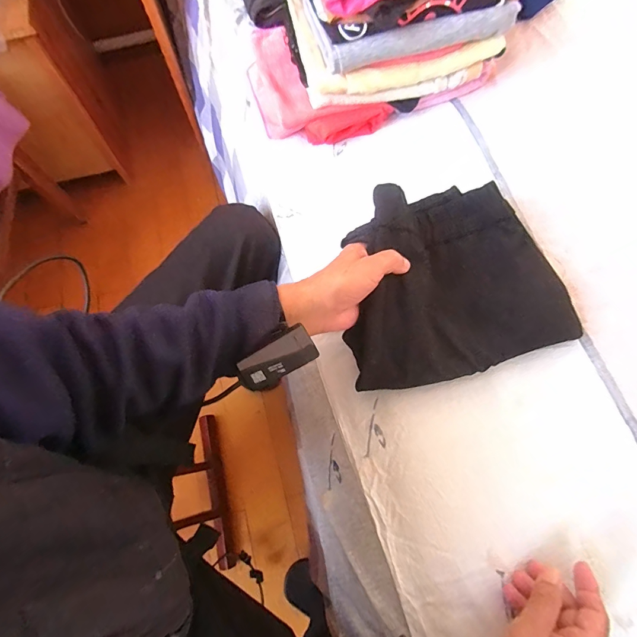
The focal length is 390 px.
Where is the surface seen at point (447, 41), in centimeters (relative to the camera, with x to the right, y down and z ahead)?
(16.6, -35.7, 50.3)

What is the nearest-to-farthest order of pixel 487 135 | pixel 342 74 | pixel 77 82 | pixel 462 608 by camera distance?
pixel 462 608, pixel 342 74, pixel 487 135, pixel 77 82

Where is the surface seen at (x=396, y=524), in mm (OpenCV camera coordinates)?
(81, 213, 405)

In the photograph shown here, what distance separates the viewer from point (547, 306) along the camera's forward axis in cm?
44.5

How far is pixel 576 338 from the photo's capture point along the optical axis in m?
0.45

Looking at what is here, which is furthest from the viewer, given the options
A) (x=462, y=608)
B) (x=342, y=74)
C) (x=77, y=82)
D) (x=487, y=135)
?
(x=77, y=82)

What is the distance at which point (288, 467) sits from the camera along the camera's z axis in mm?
882

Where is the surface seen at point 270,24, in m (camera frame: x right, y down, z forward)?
(-0.076, -0.466, 0.620)

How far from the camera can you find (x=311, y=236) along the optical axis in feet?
1.80

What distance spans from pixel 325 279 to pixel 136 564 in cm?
26.2

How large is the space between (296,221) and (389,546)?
0.41 metres

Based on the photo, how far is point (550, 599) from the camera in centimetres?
33.3

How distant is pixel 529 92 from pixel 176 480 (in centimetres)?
91.9

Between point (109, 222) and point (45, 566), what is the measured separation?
1136 millimetres

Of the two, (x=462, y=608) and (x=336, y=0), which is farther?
(x=336, y=0)

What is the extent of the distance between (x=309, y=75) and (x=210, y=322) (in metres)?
0.40

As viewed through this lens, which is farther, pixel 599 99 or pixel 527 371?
pixel 599 99

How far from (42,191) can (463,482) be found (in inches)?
47.20

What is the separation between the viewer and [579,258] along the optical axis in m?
0.50

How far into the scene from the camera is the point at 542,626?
1.054 ft

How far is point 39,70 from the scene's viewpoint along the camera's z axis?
80.8cm

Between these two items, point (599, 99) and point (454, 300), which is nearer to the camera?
point (454, 300)

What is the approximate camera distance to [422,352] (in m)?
0.42
